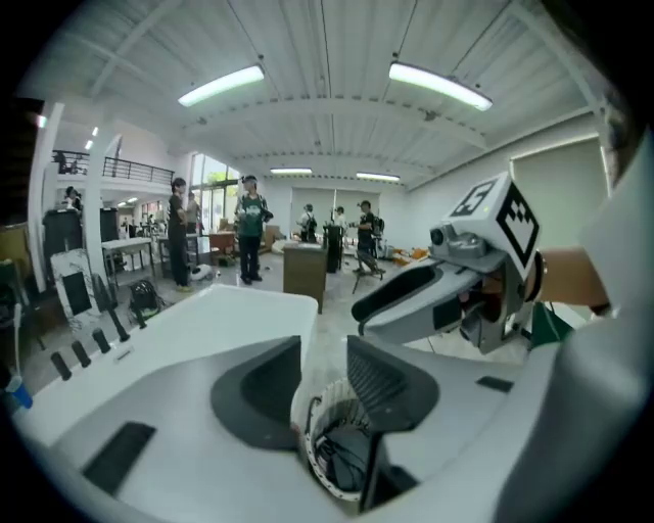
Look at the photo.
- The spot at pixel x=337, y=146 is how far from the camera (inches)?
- 120.5 inches.
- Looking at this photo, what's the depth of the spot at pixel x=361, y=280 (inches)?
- 123.7 inches.
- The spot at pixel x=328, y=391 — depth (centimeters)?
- 49.6 centimeters.
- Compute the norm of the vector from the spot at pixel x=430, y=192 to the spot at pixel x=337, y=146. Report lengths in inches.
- 116.1 inches.
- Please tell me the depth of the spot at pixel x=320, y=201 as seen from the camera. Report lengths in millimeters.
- 4969 millimeters.
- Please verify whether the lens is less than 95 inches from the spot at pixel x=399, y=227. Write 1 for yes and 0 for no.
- 0
